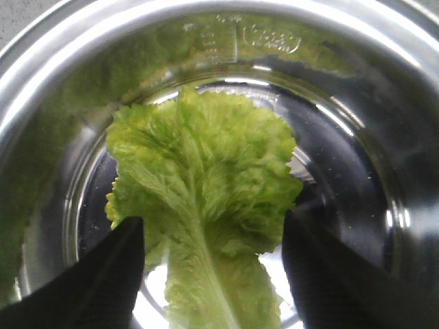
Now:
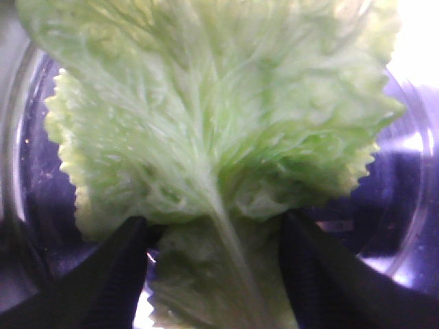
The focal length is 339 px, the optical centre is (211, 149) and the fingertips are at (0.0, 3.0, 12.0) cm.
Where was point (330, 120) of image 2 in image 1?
[263, 189]
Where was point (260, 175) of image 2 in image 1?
[232, 232]
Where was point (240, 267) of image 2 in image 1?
[215, 285]
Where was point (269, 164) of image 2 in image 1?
[236, 224]
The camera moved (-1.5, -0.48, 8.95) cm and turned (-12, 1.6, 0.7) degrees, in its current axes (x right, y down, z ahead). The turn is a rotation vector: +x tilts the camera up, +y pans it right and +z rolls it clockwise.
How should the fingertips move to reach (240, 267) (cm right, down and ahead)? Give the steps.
Match in image 1: (215, 285)
Lens distortion: small
Corrected for the turn = (215, 285) rotated by (12, -1.6, -0.7) degrees = (207, 208)
Parallax in y = 208 - 267 = -59 px
Pixels from centre = 208 - 149 = 59 px
Depth = (focal length * move down - pixels from centre * move ahead) / parallax = (339 * (-0.48) - 59 * 8.95) / (-59) = (-162.72 - 528.05) / (-59) = -690.77 / (-59) = 11.7 cm
Right of the camera = (x - centre x) * depth / focal length = (240 - 211) * 11.7 / 339 = 1.0 cm
Down from the camera = (y - centre y) * depth / focal length = (267 - 149) * 11.7 / 339 = 4.1 cm
Offset = (right, down, depth) - fingertips = (1.0, 4.1, 11.7) - (0.0, 3.0, 12.0) = (1.0, 1.1, -0.3) cm
Between the fingers? yes
